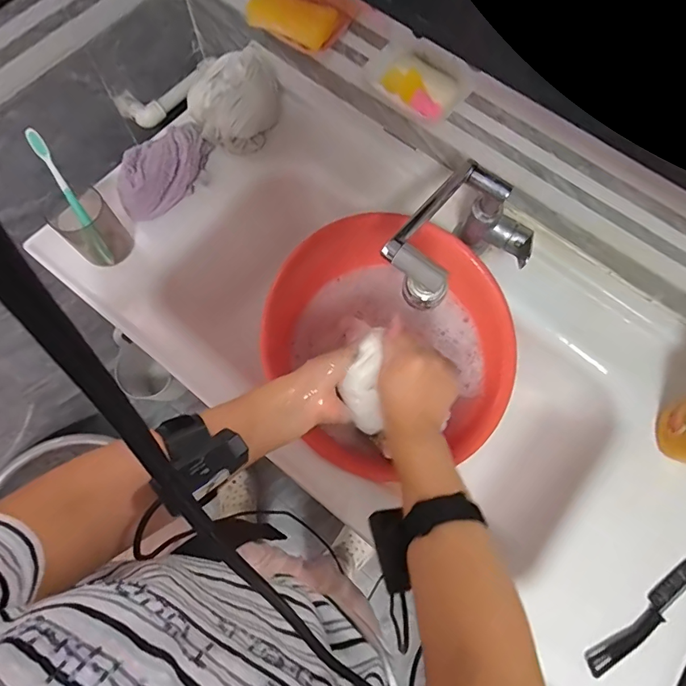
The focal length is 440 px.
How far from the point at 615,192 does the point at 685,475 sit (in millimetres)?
374

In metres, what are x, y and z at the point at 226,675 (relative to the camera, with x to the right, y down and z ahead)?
(-0.058, 0.165, 0.220)

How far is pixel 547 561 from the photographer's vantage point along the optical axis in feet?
1.834

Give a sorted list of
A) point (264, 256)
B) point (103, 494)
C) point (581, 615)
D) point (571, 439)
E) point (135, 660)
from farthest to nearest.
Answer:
point (264, 256), point (571, 439), point (581, 615), point (103, 494), point (135, 660)

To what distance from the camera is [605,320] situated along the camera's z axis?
65.4cm

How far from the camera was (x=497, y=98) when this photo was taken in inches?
22.20

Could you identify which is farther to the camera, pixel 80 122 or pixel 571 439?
pixel 80 122

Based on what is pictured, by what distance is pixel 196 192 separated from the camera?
2.323 ft

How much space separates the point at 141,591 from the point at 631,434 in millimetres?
615

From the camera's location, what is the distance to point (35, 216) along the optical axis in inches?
33.57

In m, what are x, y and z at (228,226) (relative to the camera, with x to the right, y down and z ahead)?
(-0.186, -0.190, 0.722)

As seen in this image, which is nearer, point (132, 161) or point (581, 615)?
point (581, 615)

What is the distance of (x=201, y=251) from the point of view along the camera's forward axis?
2.352 ft

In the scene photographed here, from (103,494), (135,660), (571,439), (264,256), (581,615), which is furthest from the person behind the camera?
(264,256)

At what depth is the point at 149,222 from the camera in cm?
68.5

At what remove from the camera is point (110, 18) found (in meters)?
0.766

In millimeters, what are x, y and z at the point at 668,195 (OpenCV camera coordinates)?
(381, -173, 519)

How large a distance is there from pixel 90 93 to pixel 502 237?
2.524 ft

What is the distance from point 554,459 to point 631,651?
0.229m

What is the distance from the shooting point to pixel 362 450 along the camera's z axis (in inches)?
24.02

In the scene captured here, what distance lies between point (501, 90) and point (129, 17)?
2.227 feet

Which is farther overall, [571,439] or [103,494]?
[571,439]

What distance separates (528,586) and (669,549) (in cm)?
18.1
